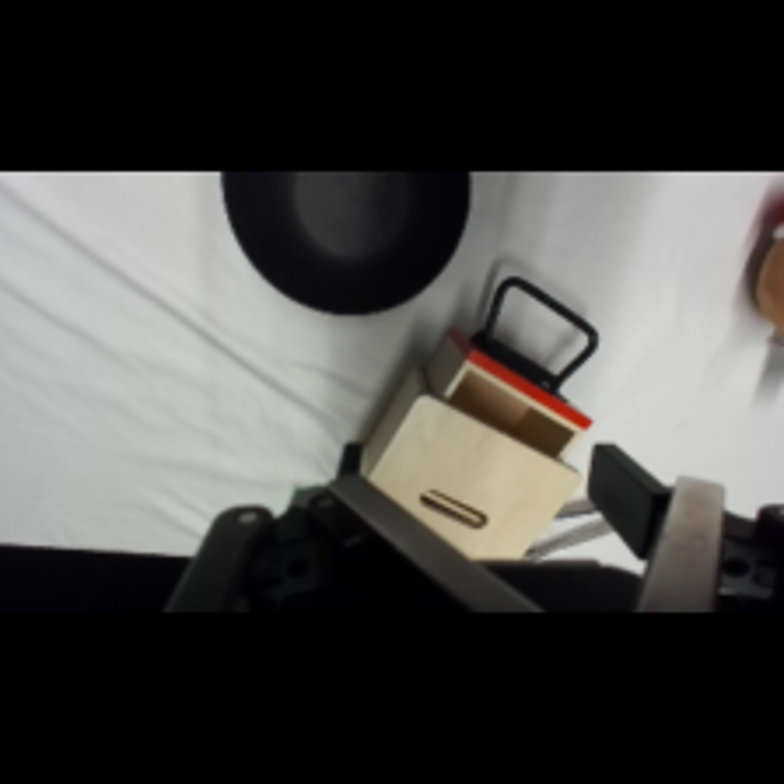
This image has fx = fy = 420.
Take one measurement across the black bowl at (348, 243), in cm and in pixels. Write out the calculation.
Physical size ~ 16.4 cm
Opposite edges: (243, 243), (456, 243)
Size in pixels = 456 - 243 = 213 px
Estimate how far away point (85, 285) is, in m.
0.387
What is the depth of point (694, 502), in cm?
10.1
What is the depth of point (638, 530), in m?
0.122
